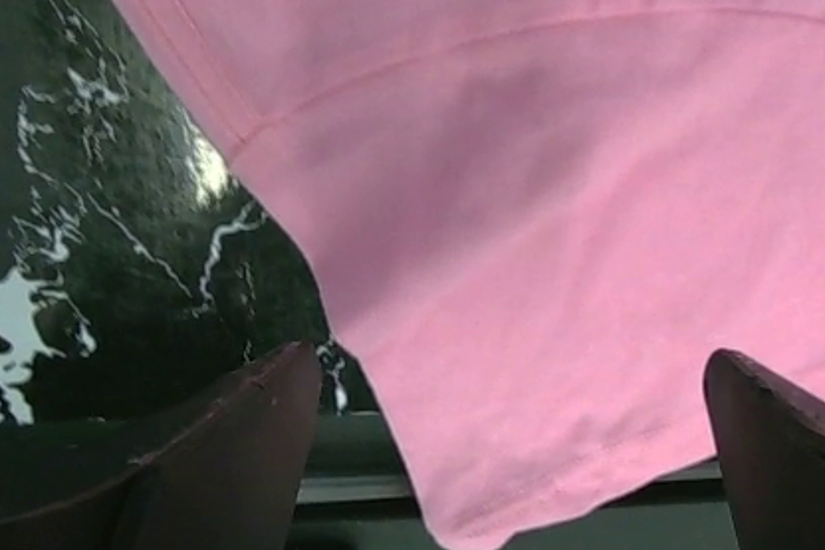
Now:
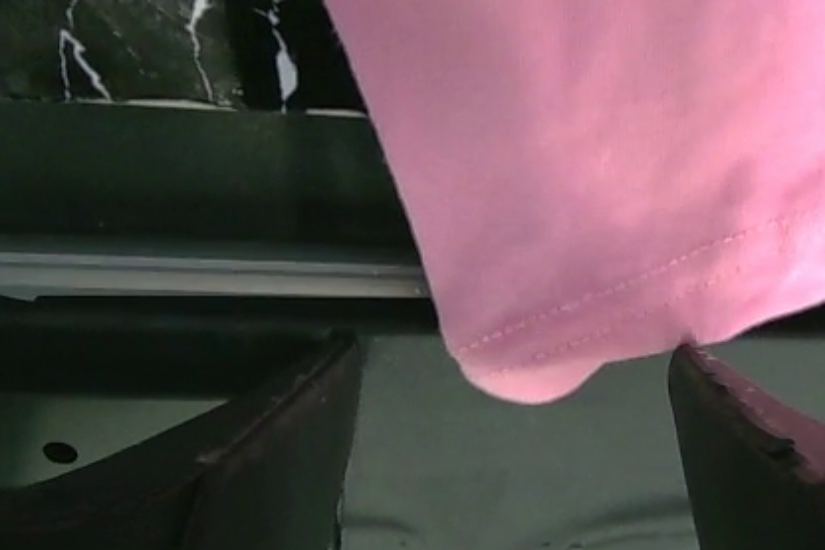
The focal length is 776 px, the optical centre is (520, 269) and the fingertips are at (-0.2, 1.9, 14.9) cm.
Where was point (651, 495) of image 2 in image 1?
out of view
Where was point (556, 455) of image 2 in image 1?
out of view
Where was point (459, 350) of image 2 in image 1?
[434, 526]
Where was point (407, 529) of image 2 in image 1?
out of view
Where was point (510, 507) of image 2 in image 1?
out of view
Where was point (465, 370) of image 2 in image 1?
[437, 538]
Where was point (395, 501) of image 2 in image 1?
out of view
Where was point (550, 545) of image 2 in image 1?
out of view
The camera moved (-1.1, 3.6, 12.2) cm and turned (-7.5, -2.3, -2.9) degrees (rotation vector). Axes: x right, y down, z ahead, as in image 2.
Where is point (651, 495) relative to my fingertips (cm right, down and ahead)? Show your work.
In image 1: out of view, so can't triangulate
Depth by eye ≈ 18.0 cm
Right of the camera = (x - centre x) * depth / focal length = (651 - 520) * 18.0 / 776 = 3.0 cm
Down from the camera = (y - centre y) * depth / focal length = (495 - 269) * 18.0 / 776 = 5.2 cm
Offset = (right, down, depth) - fingertips = (3.0, 5.2, 18.0) - (-0.2, 1.9, 14.9) = (3.2, 3.3, 3.1) cm
Between the fingers? no
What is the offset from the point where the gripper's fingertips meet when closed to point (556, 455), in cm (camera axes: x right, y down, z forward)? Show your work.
In image 1: out of view, so can't triangulate
Depth by eye ≈ 17.0 cm
Right of the camera = (x - centre x) * depth / focal length = (556 - 520) * 17.0 / 776 = 0.8 cm
Down from the camera = (y - centre y) * depth / focal length = (455 - 269) * 17.0 / 776 = 4.1 cm
Offset = (right, down, depth) - fingertips = (0.8, 4.1, 17.0) - (-0.2, 1.9, 14.9) = (1.0, 2.2, 2.1) cm
Between the fingers? no
